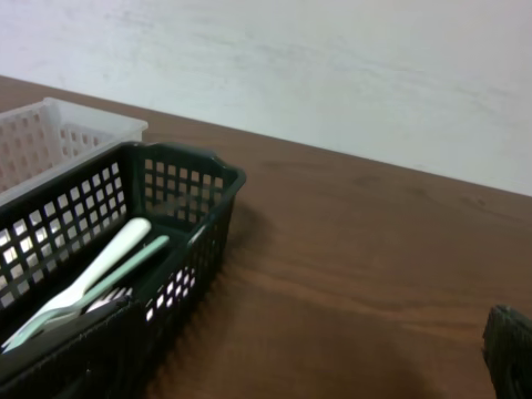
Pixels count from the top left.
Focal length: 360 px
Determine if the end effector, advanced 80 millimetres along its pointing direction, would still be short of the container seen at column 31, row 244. yes
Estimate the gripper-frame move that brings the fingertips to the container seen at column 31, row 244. left: 202 millimetres, down: 65 millimetres, forward: 144 millimetres
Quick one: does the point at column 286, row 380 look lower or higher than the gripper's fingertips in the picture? lower
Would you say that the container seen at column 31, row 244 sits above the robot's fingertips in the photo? yes
